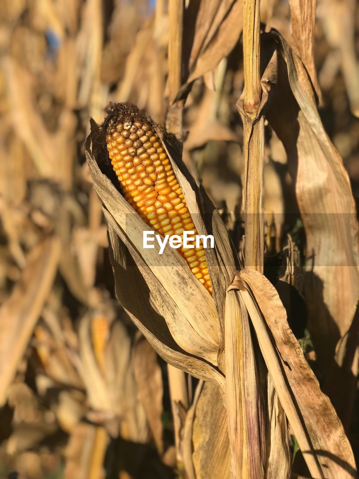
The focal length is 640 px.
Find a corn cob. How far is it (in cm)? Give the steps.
Location: (151, 181)
Edge pixels: (112, 107), (210, 292)
Span in pixels = √((210 − 112)² + (292 − 107)²) = 209 px
True span ≈ 16.1 cm
Distance from the camera = focal length × true span / span in pixels = 640 × 16.1 / 209 = 49.3 cm
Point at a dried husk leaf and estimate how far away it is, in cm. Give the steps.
Location: (169, 278)
Edge pixels: (86, 152), (215, 364)
Span in pixels = √((215 − 86)² + (364 − 152)²) = 248 px
True span ≈ 18.8 cm
Distance from the camera = focal length × true span / span in pixels = 640 × 18.8 / 248 = 48.5 cm
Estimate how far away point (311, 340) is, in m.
0.59
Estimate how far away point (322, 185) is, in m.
0.55
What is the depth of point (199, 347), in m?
0.48
